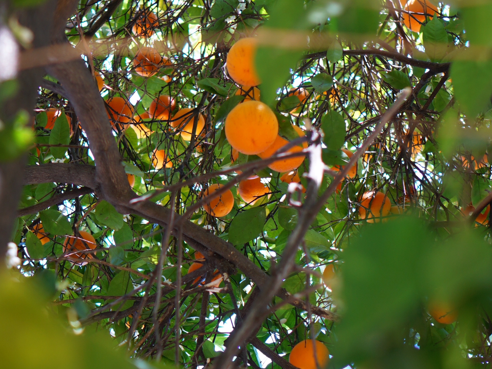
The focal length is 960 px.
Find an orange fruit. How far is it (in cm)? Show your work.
Position in the image: (251, 127)
Edge pixels: (239, 151), (263, 102)
Span in pixels = √((263 − 239)² + (151 − 102)²) = 55 px
True span ≈ 7.1 cm
Distance from the camera = focal length × true span ÷ span in pixels = 960 × 7.1 ÷ 55 = 123.9 cm
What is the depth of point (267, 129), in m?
1.259
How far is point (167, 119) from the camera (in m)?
1.671
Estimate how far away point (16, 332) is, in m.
0.511
